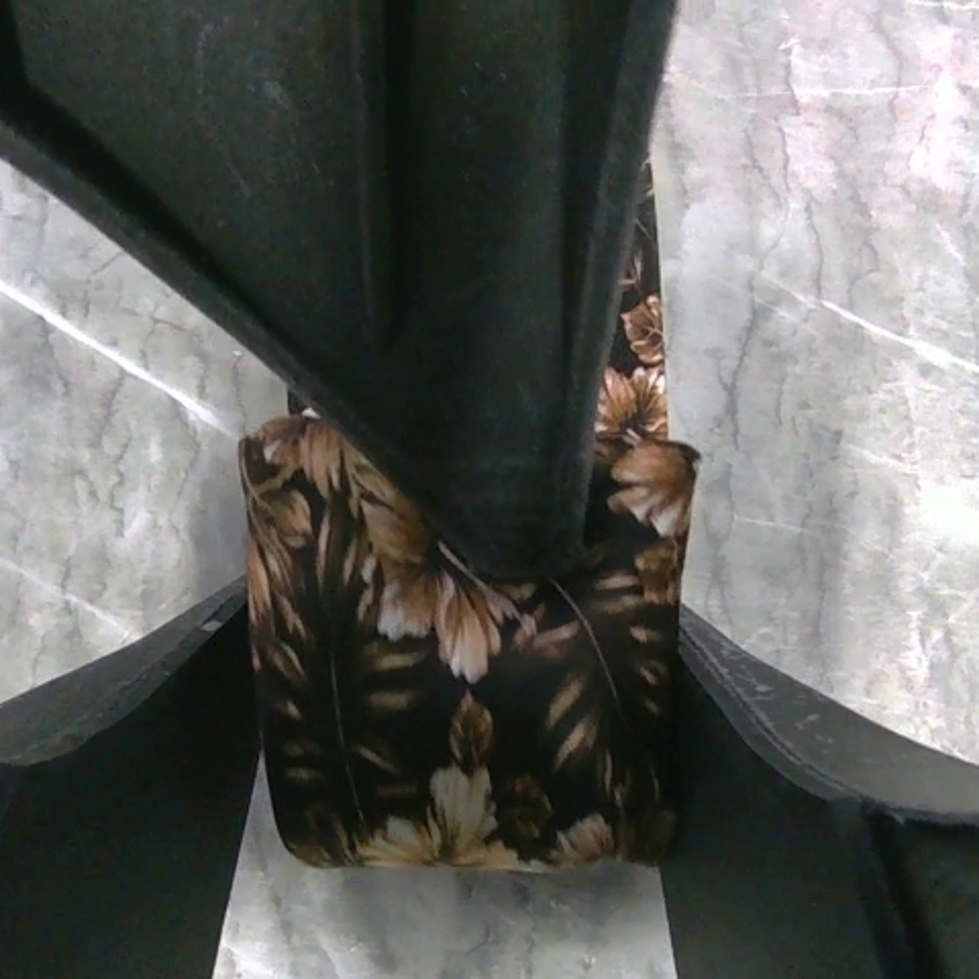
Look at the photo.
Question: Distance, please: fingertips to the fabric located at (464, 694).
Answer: 4.4 centimeters

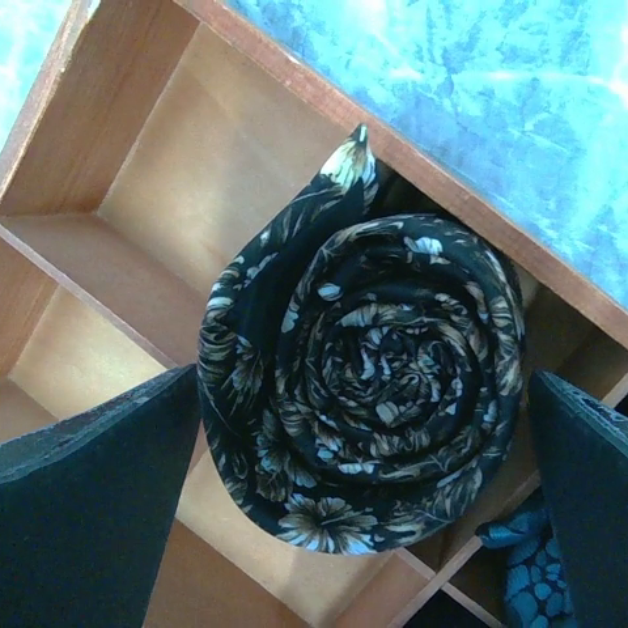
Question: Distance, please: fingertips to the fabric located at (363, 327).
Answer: 2.9 centimeters

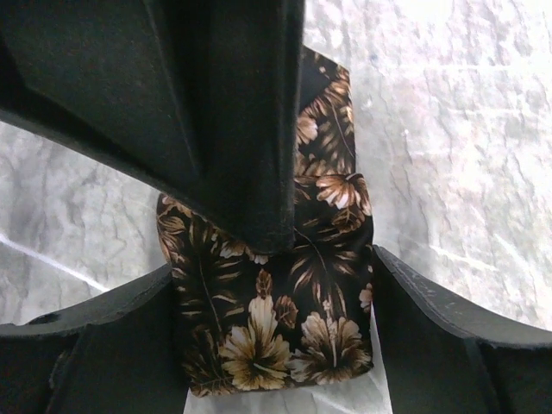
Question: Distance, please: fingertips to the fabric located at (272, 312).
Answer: 4.5 centimeters

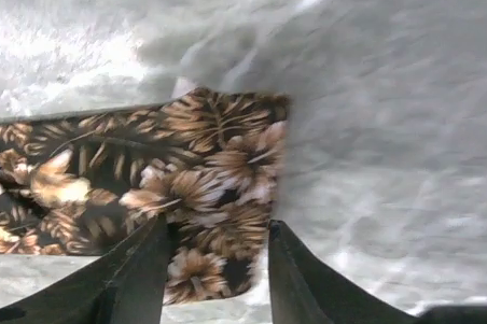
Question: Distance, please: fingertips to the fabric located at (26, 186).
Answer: 8.9 centimeters

